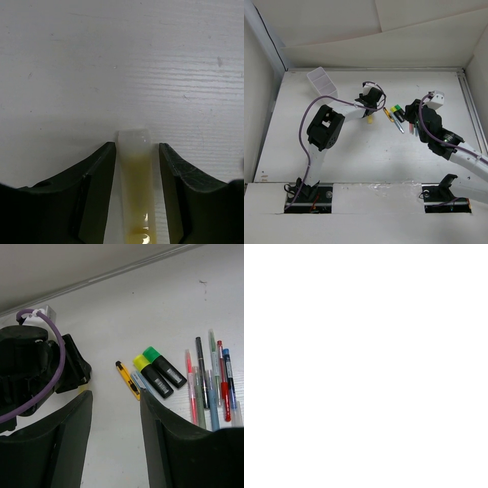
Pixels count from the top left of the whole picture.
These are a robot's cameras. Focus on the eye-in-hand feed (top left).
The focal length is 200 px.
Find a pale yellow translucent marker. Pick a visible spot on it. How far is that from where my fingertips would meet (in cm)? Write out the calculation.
Where the fingertips would meet: pixel (136, 146), depth ≈ 14.9 cm
Pale yellow translucent marker: pixel (135, 172), depth ≈ 14.4 cm
Forward = object depth - fingertip depth = 14.4 - 14.9 = -0.5 cm
Right of the fingertips ≈ -0.1 cm
Down from the fingertips ≈ 1.8 cm
Straight-line distance = sqrt(forward^2 + right^2 + down^2) = sqrt((-0.5)^2 + (-0.1)^2 + 1.8^2) = 1.9 cm
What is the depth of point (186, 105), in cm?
15.1
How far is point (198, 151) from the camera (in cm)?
15.3
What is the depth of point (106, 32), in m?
0.15
